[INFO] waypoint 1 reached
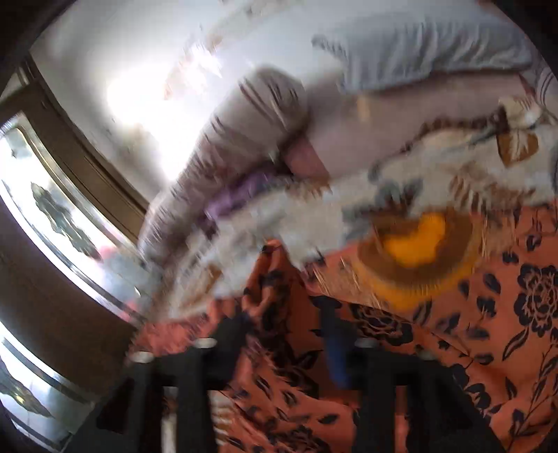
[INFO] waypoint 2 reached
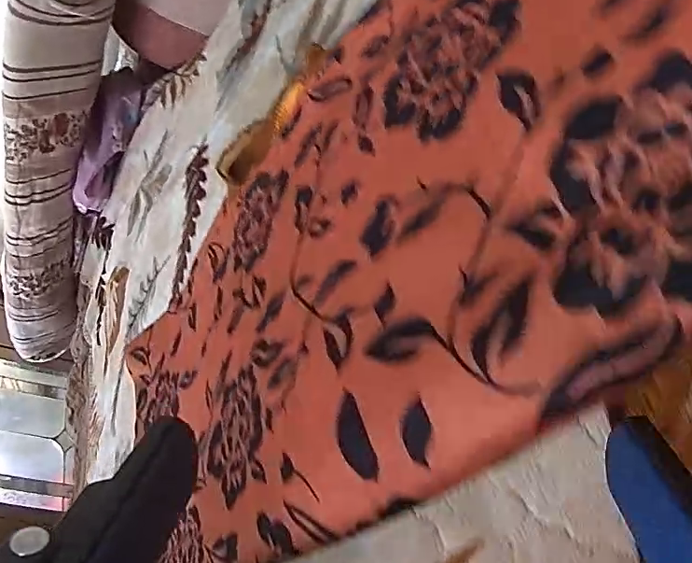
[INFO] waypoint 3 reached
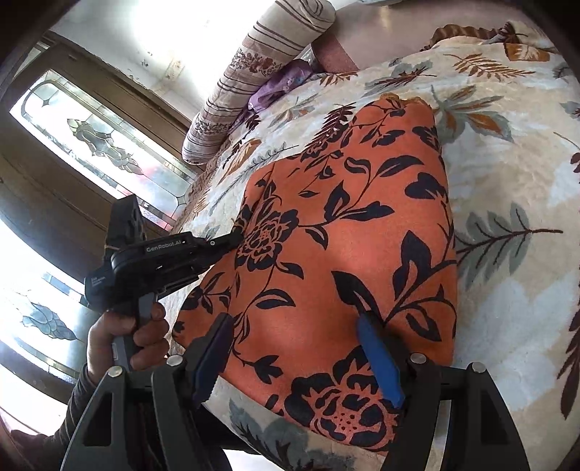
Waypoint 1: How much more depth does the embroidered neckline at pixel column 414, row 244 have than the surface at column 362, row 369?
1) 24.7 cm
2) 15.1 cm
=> 2
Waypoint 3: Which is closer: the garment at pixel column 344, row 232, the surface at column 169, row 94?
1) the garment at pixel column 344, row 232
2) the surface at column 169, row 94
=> 1
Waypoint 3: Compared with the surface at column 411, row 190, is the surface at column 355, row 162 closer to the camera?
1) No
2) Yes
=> 1
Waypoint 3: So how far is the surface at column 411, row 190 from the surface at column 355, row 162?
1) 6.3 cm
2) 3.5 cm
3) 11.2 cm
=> 1
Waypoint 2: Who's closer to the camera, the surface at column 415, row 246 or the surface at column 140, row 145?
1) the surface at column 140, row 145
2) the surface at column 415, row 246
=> 2
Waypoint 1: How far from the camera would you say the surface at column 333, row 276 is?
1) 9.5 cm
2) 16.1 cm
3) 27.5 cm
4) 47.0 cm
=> 3
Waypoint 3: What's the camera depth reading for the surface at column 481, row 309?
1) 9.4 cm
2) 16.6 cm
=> 1
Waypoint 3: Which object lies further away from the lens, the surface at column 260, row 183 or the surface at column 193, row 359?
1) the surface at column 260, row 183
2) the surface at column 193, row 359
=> 1
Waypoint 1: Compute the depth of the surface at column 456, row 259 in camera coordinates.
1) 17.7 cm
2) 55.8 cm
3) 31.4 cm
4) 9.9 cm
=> 1
